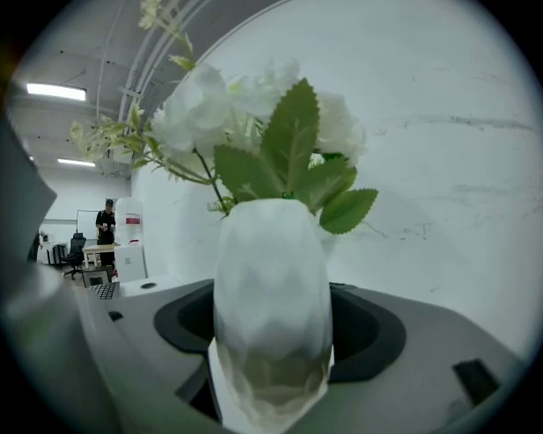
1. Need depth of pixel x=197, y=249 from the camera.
Maybe 34.4 cm.
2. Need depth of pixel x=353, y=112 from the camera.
Maybe 14.3 cm.
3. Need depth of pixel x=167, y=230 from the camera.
Maybe 52.1 cm.
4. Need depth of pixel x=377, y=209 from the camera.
Maybe 13.1 cm.
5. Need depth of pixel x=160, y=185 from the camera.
Maybe 64.5 cm.
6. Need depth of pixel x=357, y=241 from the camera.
Maybe 14.2 cm.
